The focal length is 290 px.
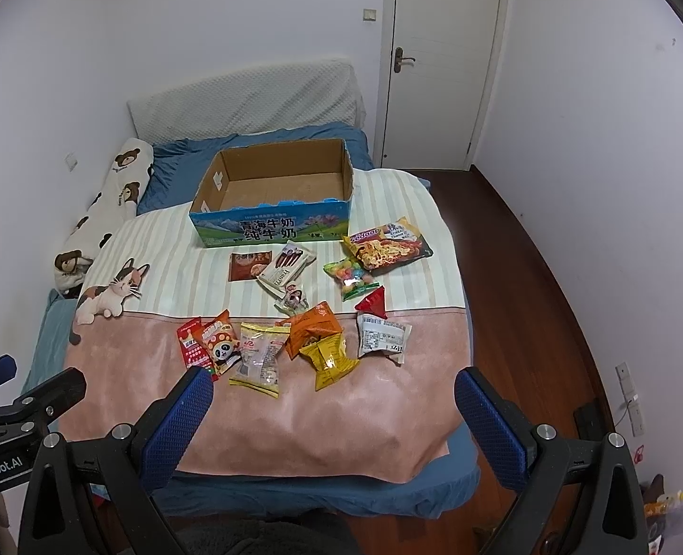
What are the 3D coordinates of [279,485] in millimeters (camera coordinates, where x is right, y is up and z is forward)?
(-145, -501, 566)

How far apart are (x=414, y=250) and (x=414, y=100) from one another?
1689 mm

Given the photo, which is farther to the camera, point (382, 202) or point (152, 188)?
point (152, 188)

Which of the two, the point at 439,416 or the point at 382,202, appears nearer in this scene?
the point at 439,416

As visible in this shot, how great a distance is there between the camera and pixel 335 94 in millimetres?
1593

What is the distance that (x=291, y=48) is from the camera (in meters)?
1.361

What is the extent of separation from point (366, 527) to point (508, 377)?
3.175 ft

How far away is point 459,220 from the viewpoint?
73.28 inches

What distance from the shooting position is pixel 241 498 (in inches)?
22.15

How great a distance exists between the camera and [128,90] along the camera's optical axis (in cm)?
124.1

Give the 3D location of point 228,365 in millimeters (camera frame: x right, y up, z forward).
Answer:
(-204, -160, 485)

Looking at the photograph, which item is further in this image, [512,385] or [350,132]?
[350,132]

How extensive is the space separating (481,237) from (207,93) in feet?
6.568

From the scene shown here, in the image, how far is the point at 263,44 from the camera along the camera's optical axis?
130.7 centimetres

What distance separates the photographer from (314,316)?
0.528 metres

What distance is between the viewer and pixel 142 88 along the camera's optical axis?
1276 millimetres

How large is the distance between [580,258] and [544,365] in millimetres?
654
